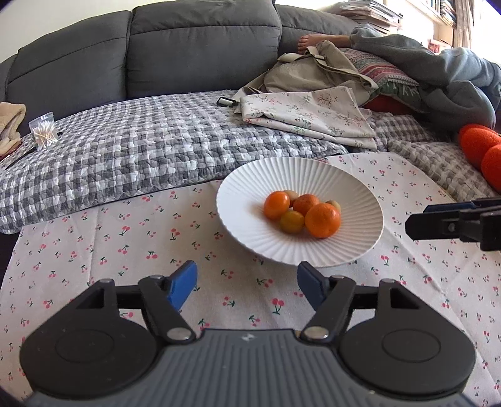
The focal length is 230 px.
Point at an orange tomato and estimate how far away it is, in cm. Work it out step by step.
Pixel: (277, 202)
Edge pixels: (265, 215), (286, 193)
Apparent span = √((286 - 265)² + (215 - 193)²) = 30 px
Real span ≈ 3.9 cm
Distance from the camera = focal length · real span / apparent span = 230 · 3.9 / 30 = 29.9 cm
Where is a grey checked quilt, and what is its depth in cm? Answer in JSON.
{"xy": [121, 150], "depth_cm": 35.1}
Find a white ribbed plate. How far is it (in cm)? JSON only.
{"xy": [242, 193], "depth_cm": 31.2}
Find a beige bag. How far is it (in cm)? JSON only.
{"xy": [324, 68], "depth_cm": 59.8}
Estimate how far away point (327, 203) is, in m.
0.287
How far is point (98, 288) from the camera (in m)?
0.078
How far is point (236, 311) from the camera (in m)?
0.212
